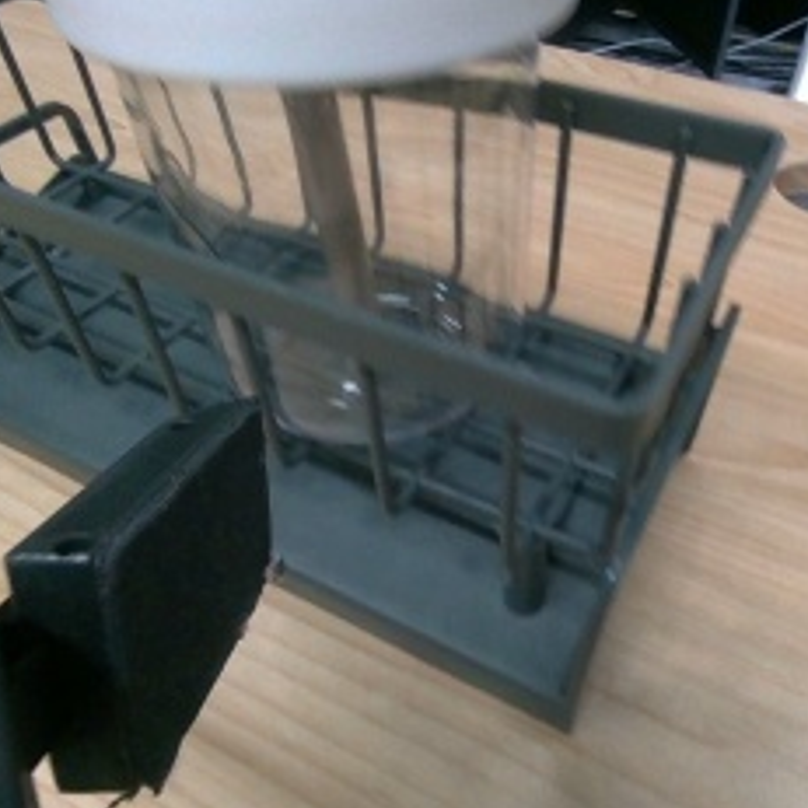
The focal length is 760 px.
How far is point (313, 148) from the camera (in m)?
0.108
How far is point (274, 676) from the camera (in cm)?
18.0
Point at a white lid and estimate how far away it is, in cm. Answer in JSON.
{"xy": [278, 36], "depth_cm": 9.2}
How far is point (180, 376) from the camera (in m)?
0.216
